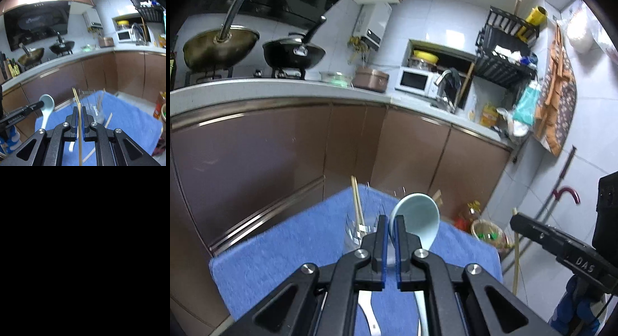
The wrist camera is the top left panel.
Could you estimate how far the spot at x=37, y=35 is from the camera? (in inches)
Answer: The depth is 32.2 inches.
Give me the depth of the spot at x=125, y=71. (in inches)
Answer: Looks like 39.3 inches.
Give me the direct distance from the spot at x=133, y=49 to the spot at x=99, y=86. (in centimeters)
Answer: I get 66.4 centimeters.
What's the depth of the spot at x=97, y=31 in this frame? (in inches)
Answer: About 55.9 inches.
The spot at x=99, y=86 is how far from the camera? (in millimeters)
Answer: Estimated at 937 millimeters.
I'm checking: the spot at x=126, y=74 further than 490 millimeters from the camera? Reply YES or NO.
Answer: YES.
